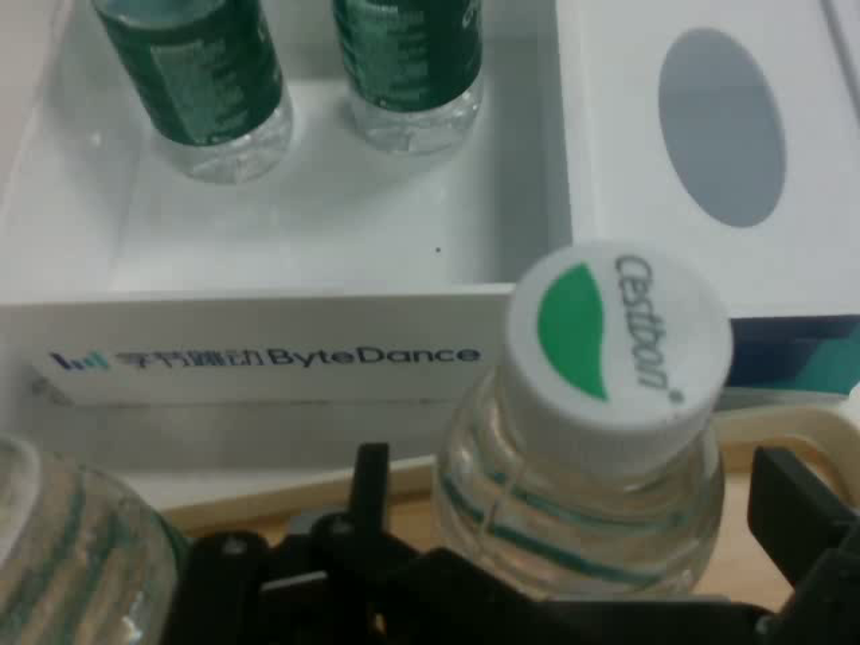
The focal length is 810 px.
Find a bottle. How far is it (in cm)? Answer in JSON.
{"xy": [202, 63], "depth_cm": 30.6}
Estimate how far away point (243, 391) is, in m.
0.311
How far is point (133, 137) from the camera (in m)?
0.374
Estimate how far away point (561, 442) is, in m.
0.120
